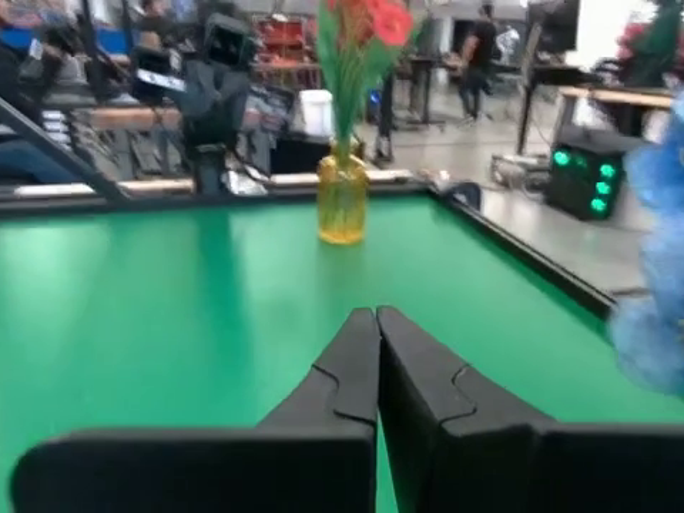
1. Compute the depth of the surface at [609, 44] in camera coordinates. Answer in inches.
140.4 inches
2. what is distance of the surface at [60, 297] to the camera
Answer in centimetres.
45.1 centimetres
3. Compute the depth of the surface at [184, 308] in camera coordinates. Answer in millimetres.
441 millimetres
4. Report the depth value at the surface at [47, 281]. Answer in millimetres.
483 millimetres
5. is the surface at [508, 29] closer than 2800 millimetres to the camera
no
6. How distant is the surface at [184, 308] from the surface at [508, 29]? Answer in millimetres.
5388 millimetres
